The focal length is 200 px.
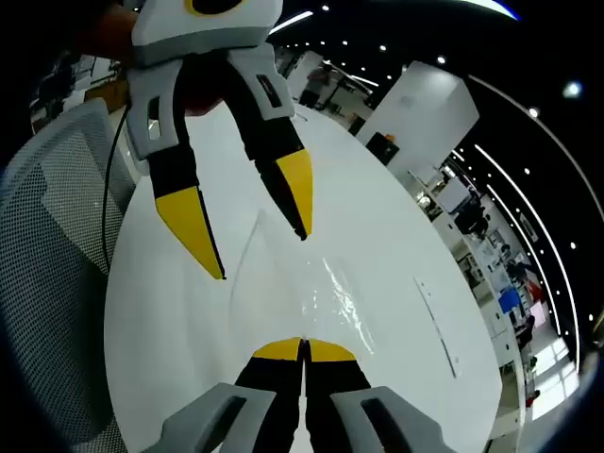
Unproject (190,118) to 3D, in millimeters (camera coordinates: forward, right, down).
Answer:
(407, -311, -333)

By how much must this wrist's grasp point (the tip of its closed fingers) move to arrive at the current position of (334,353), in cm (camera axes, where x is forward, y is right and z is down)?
(-3.9, 0.4, 0.3)

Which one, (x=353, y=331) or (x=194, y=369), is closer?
(x=194, y=369)

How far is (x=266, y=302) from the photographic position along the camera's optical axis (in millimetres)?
221

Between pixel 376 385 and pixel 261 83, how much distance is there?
1.109 ft

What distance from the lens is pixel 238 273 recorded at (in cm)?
22.6

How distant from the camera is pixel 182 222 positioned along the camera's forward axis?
85 mm

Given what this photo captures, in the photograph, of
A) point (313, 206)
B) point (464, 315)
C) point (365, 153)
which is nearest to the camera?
point (313, 206)

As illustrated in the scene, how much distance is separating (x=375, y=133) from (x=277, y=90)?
2896 mm

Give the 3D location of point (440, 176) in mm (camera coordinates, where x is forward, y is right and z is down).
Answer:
(1978, 1716, -783)

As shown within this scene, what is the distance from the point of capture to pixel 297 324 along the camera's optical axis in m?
0.221

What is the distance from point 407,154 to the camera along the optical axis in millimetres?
2288

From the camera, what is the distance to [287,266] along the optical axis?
0.271 m

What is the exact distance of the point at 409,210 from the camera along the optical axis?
0.807m

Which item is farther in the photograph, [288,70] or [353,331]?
[288,70]

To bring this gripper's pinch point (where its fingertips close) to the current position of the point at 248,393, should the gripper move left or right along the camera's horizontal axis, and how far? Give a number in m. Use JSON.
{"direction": "left", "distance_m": 0.030}

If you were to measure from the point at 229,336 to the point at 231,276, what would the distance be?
0.072 metres

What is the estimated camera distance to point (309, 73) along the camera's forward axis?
3.666 m

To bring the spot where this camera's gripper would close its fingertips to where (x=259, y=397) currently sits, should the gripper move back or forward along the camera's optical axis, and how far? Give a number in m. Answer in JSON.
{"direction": "back", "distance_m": 0.077}

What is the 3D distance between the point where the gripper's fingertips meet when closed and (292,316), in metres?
0.107

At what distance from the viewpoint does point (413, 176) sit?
2259mm

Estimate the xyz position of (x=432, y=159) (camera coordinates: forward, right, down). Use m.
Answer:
(2.244, 1.848, -1.136)

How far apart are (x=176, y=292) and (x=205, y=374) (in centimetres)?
8.8

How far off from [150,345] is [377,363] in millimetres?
283

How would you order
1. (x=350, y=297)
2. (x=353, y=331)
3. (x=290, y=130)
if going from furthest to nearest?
(x=350, y=297) → (x=353, y=331) → (x=290, y=130)

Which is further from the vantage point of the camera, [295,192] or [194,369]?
[194,369]

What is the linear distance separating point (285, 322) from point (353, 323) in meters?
0.107
